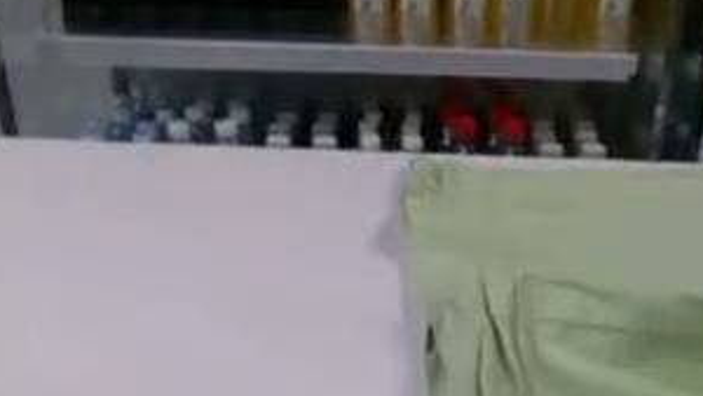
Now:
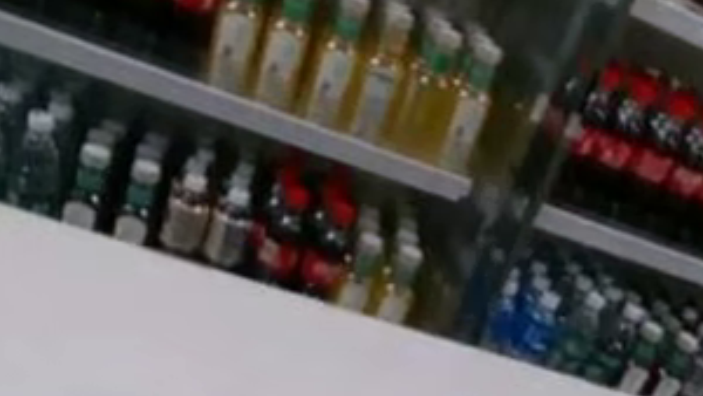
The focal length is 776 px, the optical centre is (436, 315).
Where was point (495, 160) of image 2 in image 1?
[656, 26]
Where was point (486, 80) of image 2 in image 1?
out of view
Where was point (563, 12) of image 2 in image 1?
out of view
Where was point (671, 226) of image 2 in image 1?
out of view
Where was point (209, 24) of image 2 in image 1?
out of view
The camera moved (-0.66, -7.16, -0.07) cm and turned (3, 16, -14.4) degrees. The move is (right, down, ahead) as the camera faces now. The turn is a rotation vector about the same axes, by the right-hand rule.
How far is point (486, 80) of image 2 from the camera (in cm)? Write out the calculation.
In image 1: out of view, so can't triangulate
Depth by eye ≈ 119.0 cm
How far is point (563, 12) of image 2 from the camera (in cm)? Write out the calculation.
In image 1: out of view, so can't triangulate
Depth by eye ≈ 108.5 cm
